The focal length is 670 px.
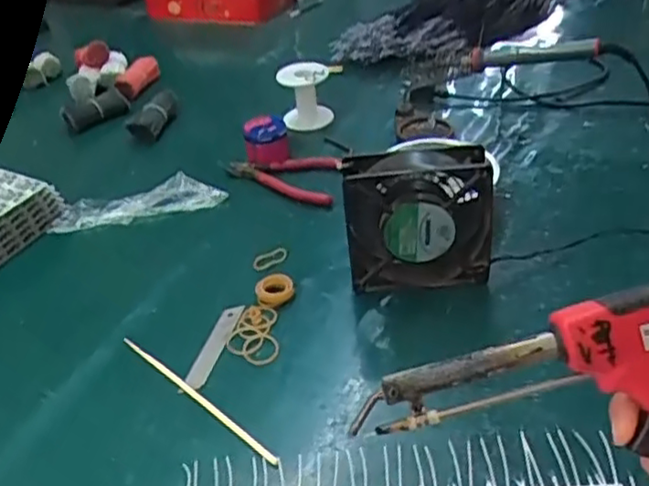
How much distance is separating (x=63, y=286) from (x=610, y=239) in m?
0.50

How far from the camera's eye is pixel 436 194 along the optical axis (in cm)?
55.2

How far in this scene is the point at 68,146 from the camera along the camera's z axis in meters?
0.88

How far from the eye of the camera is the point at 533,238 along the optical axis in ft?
2.03

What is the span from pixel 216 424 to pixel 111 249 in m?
0.26

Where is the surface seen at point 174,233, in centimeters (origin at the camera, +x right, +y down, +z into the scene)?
(-15.7, -1.0, 69.9)

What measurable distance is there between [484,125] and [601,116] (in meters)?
0.14

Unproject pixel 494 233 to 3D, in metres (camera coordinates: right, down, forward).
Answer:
(0.158, -0.009, 0.618)

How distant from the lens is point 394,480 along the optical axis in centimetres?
43.4

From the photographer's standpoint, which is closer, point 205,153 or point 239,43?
point 205,153

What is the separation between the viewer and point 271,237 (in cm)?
66.7

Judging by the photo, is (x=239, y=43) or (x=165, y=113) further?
(x=239, y=43)

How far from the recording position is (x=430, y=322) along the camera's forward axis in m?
0.59

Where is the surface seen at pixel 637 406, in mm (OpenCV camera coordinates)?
(146, 76, 311)

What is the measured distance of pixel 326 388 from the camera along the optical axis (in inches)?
20.12

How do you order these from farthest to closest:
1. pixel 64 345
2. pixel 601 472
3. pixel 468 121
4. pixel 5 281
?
1. pixel 468 121
2. pixel 5 281
3. pixel 64 345
4. pixel 601 472

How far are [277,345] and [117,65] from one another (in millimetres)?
658

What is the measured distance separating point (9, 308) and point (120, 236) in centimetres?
13.6

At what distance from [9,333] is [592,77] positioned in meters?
0.72

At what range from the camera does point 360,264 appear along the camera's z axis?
586mm

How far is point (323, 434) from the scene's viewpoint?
47.3 centimetres

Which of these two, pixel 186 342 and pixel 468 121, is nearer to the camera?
pixel 186 342

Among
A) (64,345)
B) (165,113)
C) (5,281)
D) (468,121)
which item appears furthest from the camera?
(165,113)
